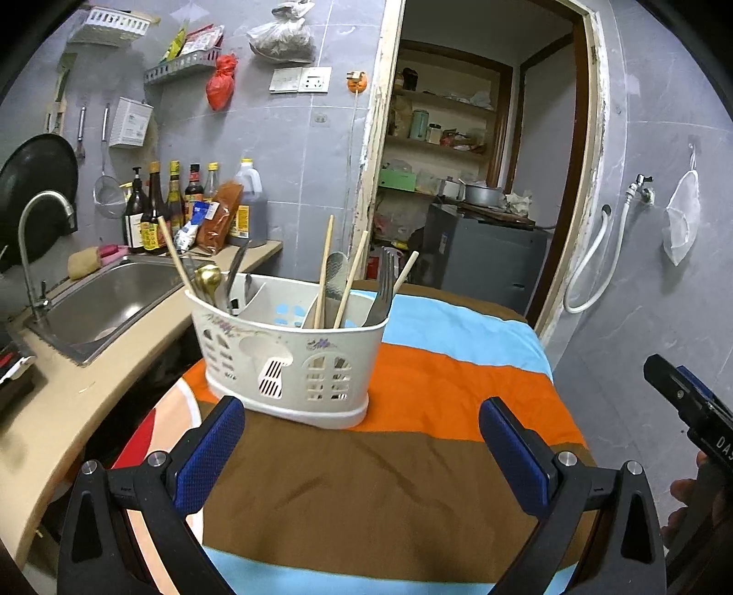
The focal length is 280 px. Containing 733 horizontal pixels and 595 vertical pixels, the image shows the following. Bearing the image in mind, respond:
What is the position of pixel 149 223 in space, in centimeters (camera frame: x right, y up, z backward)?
(-58.0, 26.0, -57.1)

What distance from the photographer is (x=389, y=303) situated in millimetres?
229

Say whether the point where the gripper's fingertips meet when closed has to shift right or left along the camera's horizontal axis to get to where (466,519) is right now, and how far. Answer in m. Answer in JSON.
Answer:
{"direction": "right", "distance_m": 0.090}

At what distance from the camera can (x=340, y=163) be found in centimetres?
69.1

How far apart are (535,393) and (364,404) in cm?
26.6

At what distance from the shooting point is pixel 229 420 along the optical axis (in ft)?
0.304

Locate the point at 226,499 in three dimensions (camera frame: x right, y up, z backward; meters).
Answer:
(-0.113, -0.150, -0.179)

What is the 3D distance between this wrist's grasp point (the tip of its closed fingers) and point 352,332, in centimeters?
8.7

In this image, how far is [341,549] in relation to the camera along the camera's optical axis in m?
0.159

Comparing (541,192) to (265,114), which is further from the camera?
(541,192)

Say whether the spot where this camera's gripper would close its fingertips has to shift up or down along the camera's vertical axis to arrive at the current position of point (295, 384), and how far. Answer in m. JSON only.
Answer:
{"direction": "down", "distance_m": 0.023}

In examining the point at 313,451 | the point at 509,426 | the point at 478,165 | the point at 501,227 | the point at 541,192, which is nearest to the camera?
the point at 509,426

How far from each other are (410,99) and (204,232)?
179.9 cm

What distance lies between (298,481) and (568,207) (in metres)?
1.072

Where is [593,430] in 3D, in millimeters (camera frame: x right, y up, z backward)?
(741, -360, -622)

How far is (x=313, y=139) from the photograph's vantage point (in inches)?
25.95

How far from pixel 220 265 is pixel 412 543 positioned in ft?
2.144

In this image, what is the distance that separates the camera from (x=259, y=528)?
163 mm

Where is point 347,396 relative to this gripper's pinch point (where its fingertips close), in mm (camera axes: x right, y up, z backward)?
(-14, -38, -128)

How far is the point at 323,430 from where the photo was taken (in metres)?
0.270

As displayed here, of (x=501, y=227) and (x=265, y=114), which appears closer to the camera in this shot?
(x=265, y=114)

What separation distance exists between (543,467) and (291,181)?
83.3 cm

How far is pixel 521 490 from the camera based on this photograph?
66 millimetres

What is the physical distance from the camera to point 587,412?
678mm

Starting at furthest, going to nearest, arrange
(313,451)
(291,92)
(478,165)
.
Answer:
(478,165) > (291,92) > (313,451)

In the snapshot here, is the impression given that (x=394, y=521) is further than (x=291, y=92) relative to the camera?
No

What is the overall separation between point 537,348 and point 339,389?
417 millimetres
